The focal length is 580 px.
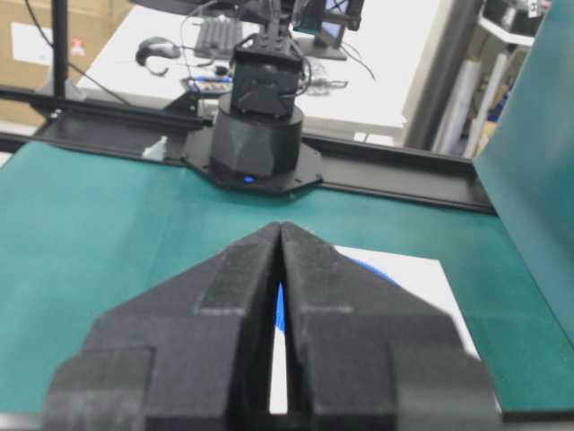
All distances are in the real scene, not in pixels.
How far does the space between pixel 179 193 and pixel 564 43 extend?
456 millimetres

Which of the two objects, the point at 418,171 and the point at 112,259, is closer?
the point at 112,259

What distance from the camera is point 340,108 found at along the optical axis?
1100 millimetres

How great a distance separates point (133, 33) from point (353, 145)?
0.73 m

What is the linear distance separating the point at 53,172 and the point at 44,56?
1.48m

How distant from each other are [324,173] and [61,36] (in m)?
0.41

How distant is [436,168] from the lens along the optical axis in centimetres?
85.9

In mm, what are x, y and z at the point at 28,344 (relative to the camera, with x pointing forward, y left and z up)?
(466, 204, -96)

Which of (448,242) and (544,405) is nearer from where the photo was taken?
(544,405)

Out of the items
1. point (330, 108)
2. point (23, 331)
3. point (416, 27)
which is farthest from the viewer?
point (416, 27)

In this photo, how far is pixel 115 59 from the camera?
1167 mm

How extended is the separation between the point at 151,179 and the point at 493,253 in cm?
42.1

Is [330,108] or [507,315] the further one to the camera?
[330,108]

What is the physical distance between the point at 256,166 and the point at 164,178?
0.12 meters

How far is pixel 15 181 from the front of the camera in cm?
69.3

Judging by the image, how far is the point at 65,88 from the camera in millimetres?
839

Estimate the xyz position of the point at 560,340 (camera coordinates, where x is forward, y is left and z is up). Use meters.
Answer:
(0.555, -0.264, -0.111)

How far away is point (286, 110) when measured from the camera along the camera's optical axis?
0.67 m

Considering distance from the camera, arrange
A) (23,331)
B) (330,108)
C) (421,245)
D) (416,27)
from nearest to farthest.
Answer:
1. (23,331)
2. (421,245)
3. (330,108)
4. (416,27)

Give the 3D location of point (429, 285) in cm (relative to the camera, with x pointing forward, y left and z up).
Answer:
(60.9, -15.2, -6.4)

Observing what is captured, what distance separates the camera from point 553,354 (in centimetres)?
53.9

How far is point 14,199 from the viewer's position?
65.8 centimetres

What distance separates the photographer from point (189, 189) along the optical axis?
706 mm
